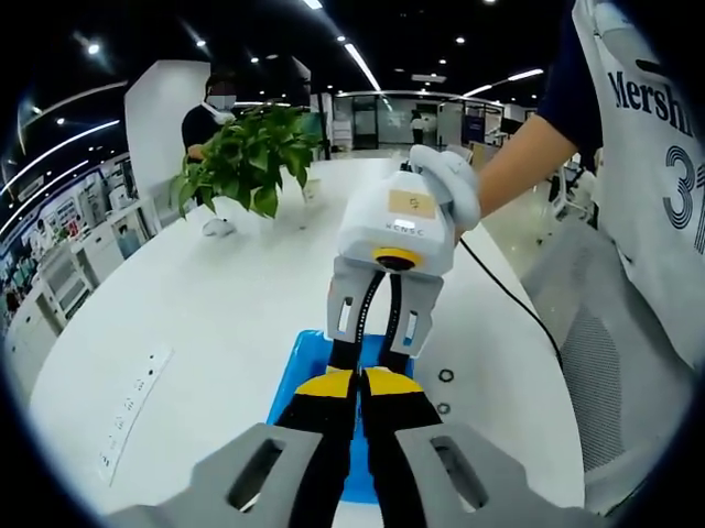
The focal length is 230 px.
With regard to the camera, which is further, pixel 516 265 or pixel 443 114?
pixel 443 114

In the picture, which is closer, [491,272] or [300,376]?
[300,376]

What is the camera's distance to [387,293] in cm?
36.9

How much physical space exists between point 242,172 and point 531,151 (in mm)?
513

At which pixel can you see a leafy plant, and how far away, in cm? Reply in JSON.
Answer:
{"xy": [248, 160], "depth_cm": 40.6}

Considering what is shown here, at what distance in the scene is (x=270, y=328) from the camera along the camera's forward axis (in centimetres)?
31.7

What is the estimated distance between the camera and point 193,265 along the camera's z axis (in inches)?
18.89

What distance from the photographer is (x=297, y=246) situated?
0.514m

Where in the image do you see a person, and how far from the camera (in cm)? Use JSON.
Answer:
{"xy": [210, 110], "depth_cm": 92.7}

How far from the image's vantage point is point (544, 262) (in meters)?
0.322

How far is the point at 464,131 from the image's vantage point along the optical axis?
4.906m

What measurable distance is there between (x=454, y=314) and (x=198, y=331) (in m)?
0.405

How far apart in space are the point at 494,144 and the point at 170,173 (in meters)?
6.173

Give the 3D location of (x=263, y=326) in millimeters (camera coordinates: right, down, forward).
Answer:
(-138, 91, 321)

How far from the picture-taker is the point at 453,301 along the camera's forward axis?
1.118 ft

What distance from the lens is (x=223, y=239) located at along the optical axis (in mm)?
587

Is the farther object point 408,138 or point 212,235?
point 408,138

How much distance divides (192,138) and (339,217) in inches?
44.14

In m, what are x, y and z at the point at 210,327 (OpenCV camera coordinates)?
(-0.235, 0.101, 0.315)
